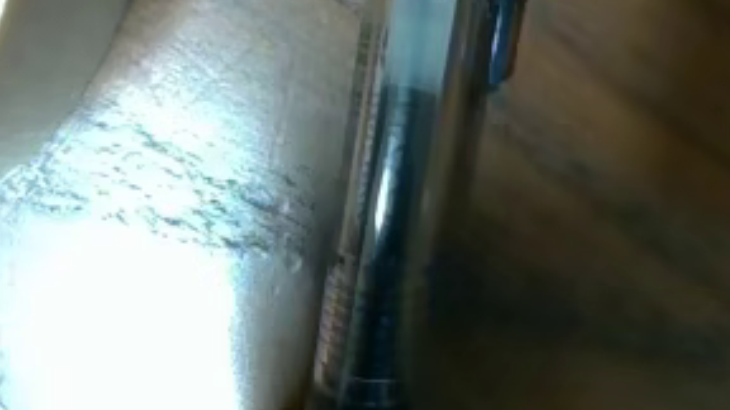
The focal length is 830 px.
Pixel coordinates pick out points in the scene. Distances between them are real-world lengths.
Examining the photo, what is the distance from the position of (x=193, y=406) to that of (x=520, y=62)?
5.2 cm

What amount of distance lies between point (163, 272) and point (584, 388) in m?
0.05

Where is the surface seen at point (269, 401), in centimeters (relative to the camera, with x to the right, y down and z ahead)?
(-1.0, 2.2, 9.2)

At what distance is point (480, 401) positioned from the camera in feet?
0.29

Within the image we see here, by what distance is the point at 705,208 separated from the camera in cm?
8.2

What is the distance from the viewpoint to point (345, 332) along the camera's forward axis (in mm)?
83

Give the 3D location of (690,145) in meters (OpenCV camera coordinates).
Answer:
(0.033, -0.006, 0.081)

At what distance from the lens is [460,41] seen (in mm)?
79

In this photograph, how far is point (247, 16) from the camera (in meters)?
0.08

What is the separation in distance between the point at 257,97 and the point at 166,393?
0.04 m

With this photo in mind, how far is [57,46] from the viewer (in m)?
0.07

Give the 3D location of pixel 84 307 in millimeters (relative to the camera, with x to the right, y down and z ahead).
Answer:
(-30, 11, 92)

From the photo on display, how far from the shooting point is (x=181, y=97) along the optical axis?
85mm

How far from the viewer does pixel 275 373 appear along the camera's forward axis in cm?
9.1

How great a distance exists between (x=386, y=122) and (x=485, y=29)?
1.3 cm

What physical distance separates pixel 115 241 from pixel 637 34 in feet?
0.19

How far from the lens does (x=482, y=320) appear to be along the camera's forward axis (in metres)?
0.09
